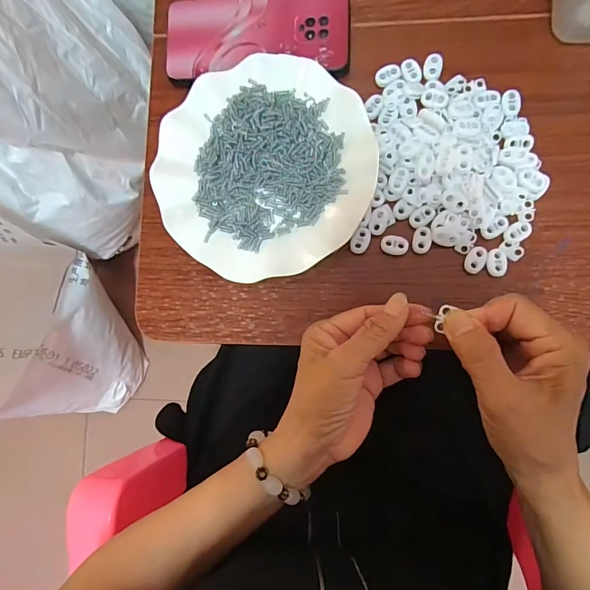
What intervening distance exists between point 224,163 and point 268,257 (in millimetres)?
93

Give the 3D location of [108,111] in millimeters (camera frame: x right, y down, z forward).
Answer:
(-274, -266, 621)

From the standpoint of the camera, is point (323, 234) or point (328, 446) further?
point (323, 234)

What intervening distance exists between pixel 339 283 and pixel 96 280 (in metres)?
0.587

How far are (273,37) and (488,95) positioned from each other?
0.635 feet

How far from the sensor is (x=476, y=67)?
0.351m

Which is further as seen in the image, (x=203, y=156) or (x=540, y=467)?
(x=203, y=156)

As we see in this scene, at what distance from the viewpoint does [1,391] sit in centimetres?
62.3

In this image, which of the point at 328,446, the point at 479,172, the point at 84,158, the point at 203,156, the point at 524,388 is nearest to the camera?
the point at 524,388

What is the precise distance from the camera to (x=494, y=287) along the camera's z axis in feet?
1.043

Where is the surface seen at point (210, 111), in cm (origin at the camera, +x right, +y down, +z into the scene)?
(-7.3, -15.7, 36.3)

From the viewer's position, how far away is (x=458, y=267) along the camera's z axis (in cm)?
32.3

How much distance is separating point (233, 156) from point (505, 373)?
0.277m

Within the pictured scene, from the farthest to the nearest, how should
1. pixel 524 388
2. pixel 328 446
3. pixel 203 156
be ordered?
pixel 203 156
pixel 328 446
pixel 524 388

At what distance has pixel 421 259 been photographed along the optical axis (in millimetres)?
329

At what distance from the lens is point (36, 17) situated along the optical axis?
54.0 centimetres

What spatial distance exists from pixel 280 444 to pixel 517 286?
0.228 meters

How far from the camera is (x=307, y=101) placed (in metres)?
0.351

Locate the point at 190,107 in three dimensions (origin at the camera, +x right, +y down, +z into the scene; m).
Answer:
(-0.089, -0.160, 0.361)

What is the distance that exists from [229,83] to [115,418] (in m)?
0.769

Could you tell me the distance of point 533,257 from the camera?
0.315m

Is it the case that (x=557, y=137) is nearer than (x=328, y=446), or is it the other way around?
(x=328, y=446)

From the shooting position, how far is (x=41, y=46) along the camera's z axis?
21.20 inches
